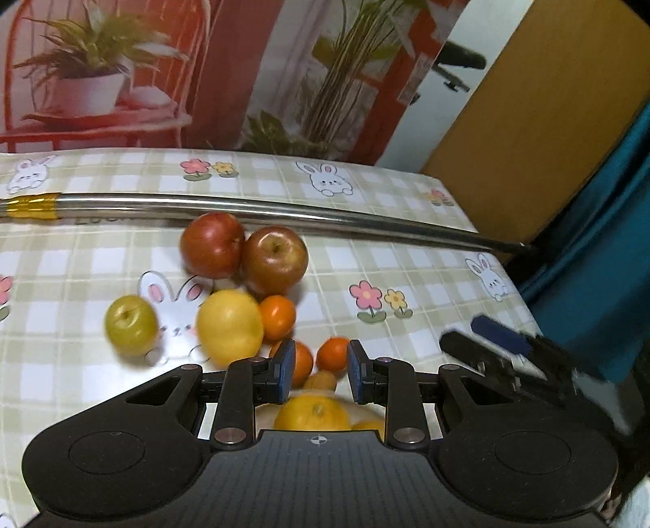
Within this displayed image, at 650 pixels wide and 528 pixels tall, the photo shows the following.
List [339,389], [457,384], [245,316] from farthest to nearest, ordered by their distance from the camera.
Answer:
[339,389] > [245,316] > [457,384]

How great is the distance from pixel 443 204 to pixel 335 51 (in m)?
0.379

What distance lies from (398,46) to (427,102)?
0.430m

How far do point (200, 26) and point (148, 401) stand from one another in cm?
55.7

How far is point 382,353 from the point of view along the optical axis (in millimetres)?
295

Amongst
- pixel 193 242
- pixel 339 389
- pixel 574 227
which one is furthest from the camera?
pixel 574 227

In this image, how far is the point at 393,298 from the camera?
347mm

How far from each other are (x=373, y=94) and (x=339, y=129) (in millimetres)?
119

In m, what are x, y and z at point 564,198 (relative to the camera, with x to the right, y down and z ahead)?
(0.528, -0.157, 0.473)

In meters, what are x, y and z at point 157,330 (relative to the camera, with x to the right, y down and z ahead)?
(-0.123, 0.045, 0.201)

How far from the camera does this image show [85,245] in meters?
0.234

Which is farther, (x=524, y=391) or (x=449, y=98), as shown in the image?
(x=449, y=98)

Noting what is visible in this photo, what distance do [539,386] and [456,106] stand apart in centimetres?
108.2

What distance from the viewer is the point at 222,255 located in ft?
0.794

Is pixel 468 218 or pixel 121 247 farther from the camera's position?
pixel 468 218

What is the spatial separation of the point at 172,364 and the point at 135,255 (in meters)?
0.116

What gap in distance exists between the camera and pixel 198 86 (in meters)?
0.458

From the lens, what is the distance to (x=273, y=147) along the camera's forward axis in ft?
2.097

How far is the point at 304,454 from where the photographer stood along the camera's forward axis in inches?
2.11

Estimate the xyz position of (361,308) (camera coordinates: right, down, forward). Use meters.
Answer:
(0.045, 0.040, 0.321)

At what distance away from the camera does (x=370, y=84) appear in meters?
0.569

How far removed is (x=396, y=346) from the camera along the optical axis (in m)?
0.306

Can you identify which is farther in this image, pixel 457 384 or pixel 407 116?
pixel 407 116
